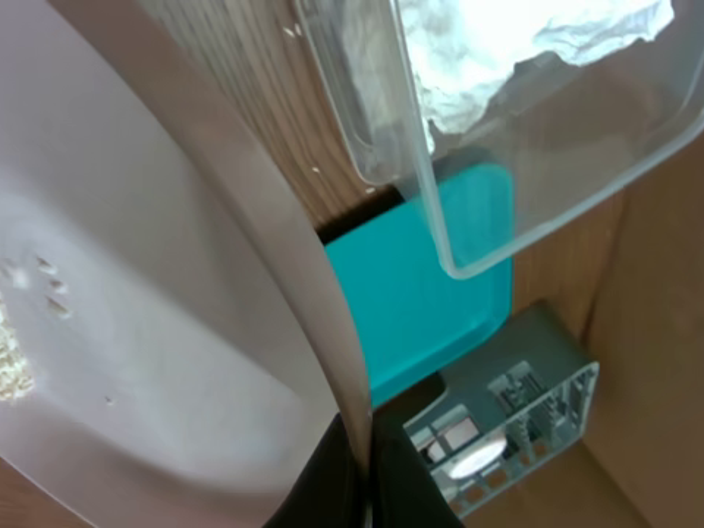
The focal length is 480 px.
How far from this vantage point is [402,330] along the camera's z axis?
1.642 feet

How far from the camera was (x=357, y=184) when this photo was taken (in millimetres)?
328

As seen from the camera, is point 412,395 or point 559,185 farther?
point 412,395

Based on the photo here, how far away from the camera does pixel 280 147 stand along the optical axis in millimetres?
279

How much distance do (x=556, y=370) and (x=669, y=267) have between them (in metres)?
0.175

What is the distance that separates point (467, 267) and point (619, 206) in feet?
1.246

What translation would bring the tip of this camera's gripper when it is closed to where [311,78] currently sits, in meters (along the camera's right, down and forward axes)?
(-0.024, -0.134, 0.163)

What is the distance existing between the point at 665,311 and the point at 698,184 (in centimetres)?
19.9

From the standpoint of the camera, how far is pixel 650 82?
0.282 metres

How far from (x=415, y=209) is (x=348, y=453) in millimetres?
301

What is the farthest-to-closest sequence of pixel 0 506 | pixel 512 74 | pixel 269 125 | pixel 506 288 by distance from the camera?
pixel 506 288 > pixel 0 506 > pixel 512 74 > pixel 269 125

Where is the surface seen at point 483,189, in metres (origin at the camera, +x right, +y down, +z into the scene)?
(0.101, -0.057, 0.365)

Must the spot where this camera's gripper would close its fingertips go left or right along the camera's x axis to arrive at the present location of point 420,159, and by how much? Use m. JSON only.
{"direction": "right", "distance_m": 0.026}

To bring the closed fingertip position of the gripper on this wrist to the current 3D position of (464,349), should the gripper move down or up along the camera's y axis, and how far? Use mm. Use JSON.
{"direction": "down", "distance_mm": 70}

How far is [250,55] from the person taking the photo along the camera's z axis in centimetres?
23.5

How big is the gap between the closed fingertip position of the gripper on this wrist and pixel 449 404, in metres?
0.542

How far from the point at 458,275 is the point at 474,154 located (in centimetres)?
12.0

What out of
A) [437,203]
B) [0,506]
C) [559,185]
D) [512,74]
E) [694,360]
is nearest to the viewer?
[437,203]

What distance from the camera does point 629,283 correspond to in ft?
2.008

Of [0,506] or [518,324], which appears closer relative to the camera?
[0,506]

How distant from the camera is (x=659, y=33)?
261 mm

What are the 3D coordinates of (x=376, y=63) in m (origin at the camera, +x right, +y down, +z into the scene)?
(0.013, -0.103, 0.244)

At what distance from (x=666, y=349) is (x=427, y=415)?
0.326m

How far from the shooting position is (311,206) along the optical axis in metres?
0.321

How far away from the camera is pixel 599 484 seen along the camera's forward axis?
1.014m

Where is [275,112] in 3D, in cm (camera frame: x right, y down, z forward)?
(-4.2, -8.3, 26.3)

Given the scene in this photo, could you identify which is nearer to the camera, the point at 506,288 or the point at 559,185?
the point at 559,185
